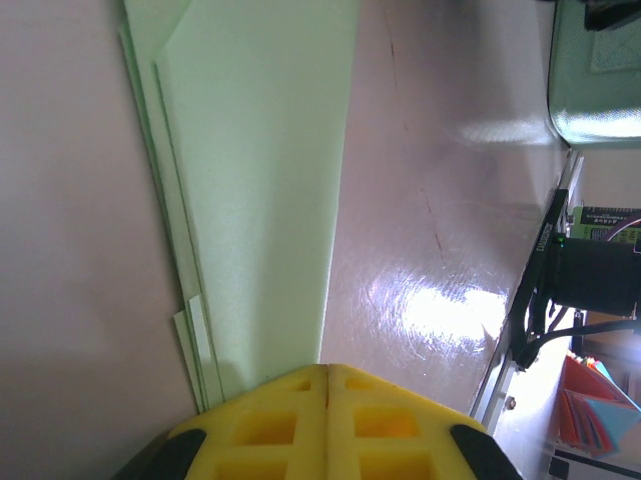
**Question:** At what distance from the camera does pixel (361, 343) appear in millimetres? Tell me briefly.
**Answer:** 118 millimeters, roughly.

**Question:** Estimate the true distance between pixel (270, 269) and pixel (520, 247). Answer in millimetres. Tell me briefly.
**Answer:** Straight line: 257 millimeters.

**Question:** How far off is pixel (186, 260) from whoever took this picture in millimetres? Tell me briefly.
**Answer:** 67 millimeters.

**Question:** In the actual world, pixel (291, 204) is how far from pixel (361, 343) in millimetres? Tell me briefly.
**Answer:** 53 millimeters or so.

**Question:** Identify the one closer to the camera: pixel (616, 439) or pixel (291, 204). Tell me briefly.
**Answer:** It looks like pixel (291, 204) is nearer.

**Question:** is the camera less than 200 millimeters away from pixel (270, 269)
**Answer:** Yes.

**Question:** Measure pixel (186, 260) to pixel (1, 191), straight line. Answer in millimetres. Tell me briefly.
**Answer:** I get 27 millimeters.

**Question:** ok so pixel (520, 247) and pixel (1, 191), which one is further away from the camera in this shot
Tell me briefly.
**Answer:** Probably pixel (520, 247).

